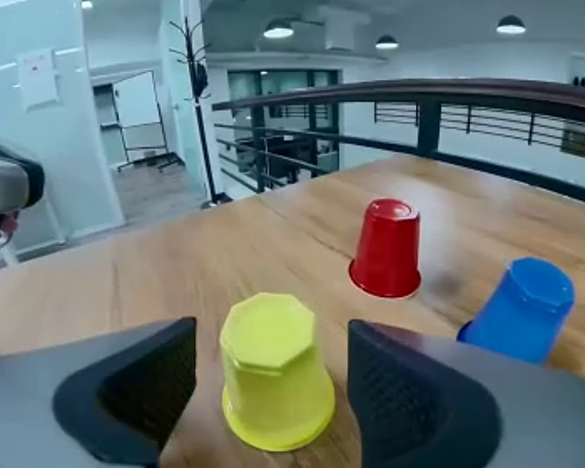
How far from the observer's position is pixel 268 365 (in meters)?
0.10

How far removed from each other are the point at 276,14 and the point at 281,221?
224.76 inches

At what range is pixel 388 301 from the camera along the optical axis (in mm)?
232

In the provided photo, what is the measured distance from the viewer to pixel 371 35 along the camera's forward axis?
15.269 ft

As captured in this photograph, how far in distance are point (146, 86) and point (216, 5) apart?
2.15 m

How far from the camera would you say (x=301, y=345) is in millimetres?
113

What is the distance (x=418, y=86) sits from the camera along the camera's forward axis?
0.67 metres

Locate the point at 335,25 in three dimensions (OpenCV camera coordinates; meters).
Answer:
(0.899, -3.920, 3.881)

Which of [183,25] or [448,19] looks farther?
[448,19]

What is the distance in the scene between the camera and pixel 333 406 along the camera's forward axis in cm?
15.1

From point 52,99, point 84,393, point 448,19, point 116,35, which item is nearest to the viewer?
point 84,393

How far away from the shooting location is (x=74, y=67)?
1.34 m

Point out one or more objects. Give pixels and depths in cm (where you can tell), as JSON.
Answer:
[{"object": "yellow cup", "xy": [274, 373], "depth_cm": 10.7}, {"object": "dark railing", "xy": [535, 107]}]

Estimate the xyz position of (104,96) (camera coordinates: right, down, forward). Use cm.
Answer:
(-358.0, -257.4, 363.4)

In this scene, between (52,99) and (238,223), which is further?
(52,99)

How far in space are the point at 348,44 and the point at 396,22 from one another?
171.6 cm

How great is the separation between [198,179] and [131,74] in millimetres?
2770

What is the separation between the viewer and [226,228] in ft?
1.22
